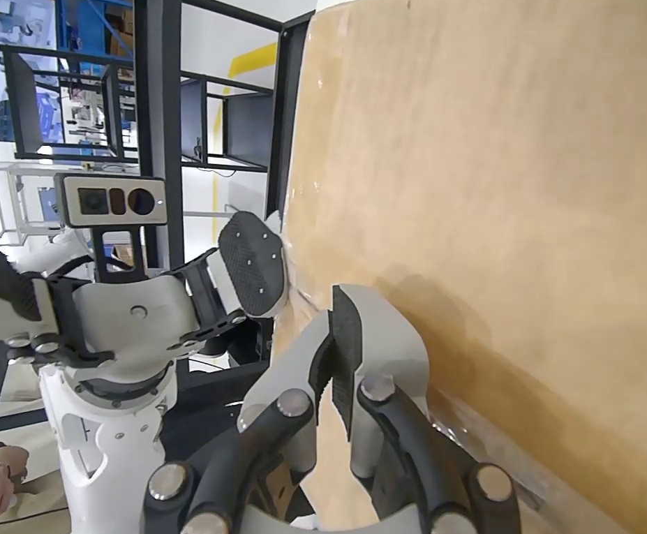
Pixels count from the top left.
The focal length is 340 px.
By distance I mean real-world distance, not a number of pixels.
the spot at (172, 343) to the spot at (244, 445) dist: 15.4 centimetres
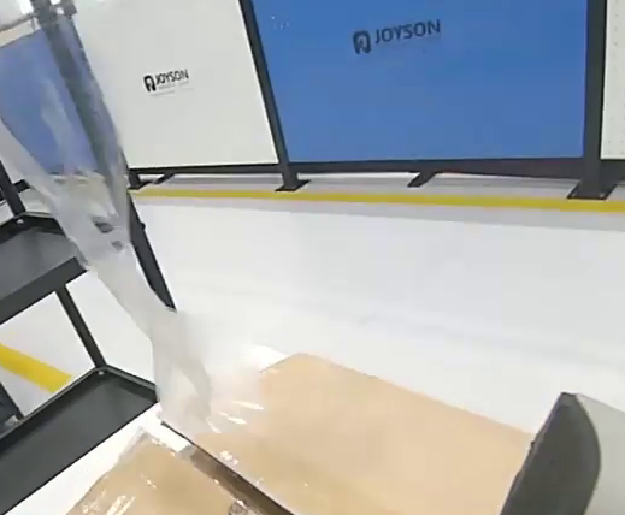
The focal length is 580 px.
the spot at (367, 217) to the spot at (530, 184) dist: 67.7 centimetres
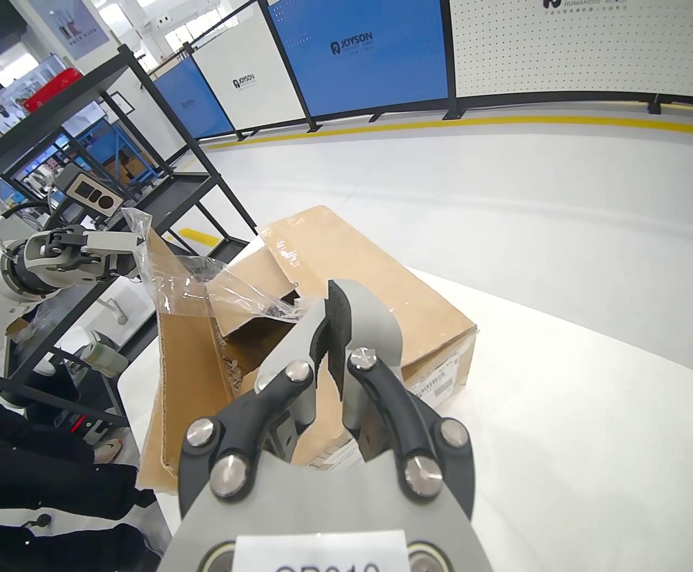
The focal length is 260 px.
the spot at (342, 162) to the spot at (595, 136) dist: 162.9 centimetres
